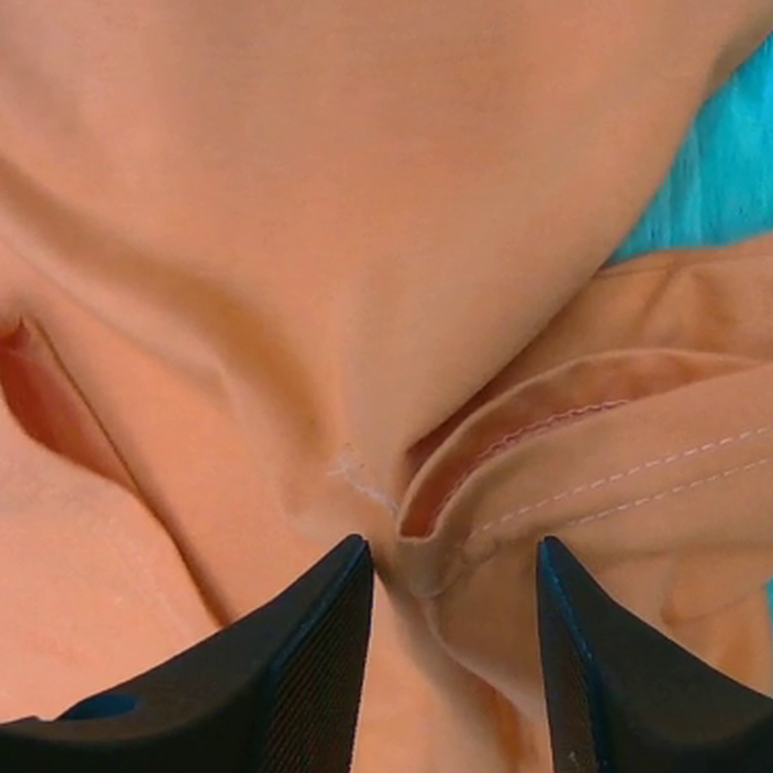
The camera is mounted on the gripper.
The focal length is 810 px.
The gripper needs to line up with the hemmed sleeve at pixel 685,423; what side-to-side move does that take (centimetres)? Roughly is fine. Answer: Roughly 4 cm right.
Is the hemmed sleeve at pixel 685,423 beyond where the jaws end up after a 3.3 cm advance along their pointing direction? Answer: No
